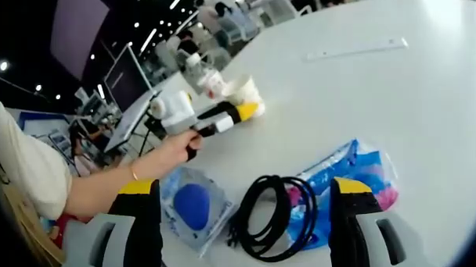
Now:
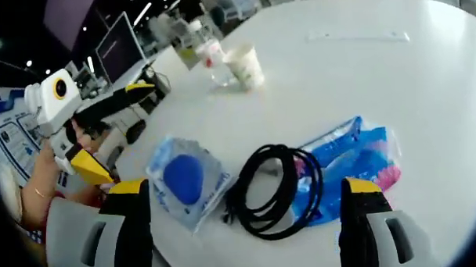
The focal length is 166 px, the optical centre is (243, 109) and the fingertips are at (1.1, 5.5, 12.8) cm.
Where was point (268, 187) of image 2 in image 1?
[267, 213]
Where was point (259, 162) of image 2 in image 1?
[259, 191]
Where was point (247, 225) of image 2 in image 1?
[248, 248]
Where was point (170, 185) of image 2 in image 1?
[180, 212]
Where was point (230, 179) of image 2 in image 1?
[232, 207]
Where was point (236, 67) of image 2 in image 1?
[235, 99]
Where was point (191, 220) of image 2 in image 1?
[199, 244]
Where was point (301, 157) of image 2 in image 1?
[297, 185]
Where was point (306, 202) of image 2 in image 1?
[301, 227]
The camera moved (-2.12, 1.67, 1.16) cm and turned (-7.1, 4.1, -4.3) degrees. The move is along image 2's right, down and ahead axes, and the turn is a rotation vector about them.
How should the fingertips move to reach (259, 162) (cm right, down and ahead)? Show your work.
In image 1: (259, 191)
Lens distortion: small
Without the rotation = (259, 191) rotated by (7.1, -4.1, 4.3) degrees = (241, 167)
Disparity in x = 241 - 259 = -18 px
Pixels from centre = 241 - 243 = -2 px
Depth = (focal length * move right - pixels from centre * move ahead) / disparity = (166 * (-2.12) - (-2) * 1.16) / (-18) = (-351.92 - (-2.32)) / (-18) = -349.6 / (-18) = 19.4 cm
Right of the camera ≈ 1.9 cm
Down from the camera ≈ 6.5 cm
Offset = (right, down, depth) - fingertips = (1.9, 6.5, 19.4) - (1.1, 5.5, 12.8) = (0.8, 1.0, 6.6) cm
Is that point where the fingertips would close? no
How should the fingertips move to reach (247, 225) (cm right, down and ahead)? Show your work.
In image 1: (248, 248)
Lens distortion: too large to triangulate
Depth ≈ 14.9 cm
Right of the camera ≈ 0.4 cm
Down from the camera ≈ 12.7 cm
Offset = (right, down, depth) - fingertips = (0.4, 12.7, 14.9) - (1.1, 5.5, 12.8) = (-0.7, 7.2, 2.1) cm
Is that point where the fingertips would close? no
